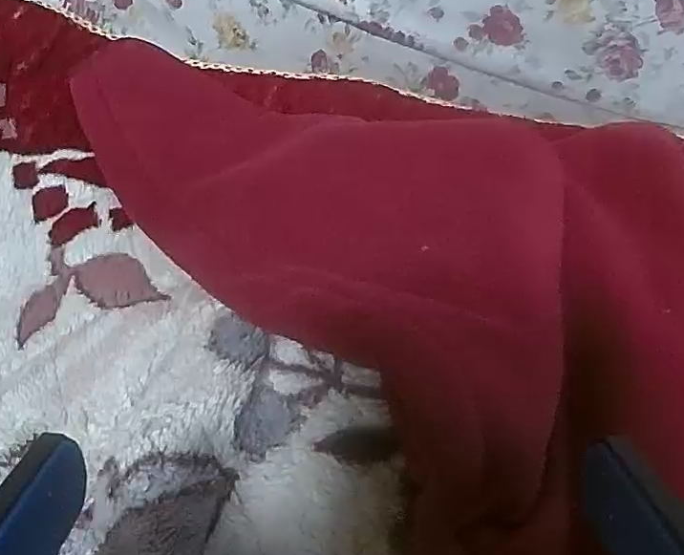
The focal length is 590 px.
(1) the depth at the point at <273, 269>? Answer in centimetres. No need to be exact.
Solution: 20 centimetres
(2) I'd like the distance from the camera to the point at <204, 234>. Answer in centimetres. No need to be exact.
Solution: 24 centimetres
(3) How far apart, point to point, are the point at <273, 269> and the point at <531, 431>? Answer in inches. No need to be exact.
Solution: 4 inches
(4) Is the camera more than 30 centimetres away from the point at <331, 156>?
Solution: no
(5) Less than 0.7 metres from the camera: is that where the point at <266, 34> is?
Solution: yes
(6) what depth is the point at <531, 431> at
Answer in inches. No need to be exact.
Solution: 5 inches
